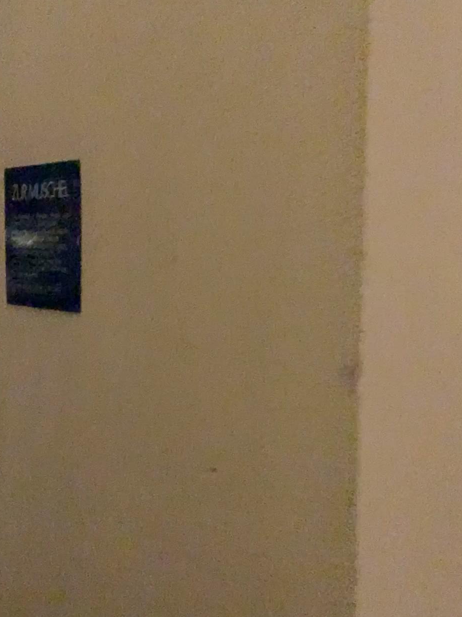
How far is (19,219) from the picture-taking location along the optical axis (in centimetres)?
160

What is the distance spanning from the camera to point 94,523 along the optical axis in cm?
146

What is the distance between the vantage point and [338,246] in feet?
3.35

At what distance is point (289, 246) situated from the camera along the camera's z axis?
1.08 m

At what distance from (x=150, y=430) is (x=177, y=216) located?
1.18ft

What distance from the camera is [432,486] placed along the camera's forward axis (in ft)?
3.67

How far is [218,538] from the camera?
122 cm

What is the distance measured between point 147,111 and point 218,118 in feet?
0.57

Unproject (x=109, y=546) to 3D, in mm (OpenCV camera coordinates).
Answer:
(-220, 430, 1429)

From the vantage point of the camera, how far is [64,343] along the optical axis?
4.94 ft

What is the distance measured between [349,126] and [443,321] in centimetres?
31

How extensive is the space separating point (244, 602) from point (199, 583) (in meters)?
0.10

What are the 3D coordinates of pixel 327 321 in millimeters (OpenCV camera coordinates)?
(125, 17, 1037)

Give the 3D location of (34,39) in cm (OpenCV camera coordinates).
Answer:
(-38, -53, 154)

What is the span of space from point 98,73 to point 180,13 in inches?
9.3

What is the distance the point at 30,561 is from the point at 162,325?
27.1 inches

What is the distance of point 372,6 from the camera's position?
3.22ft

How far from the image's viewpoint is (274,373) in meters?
1.11
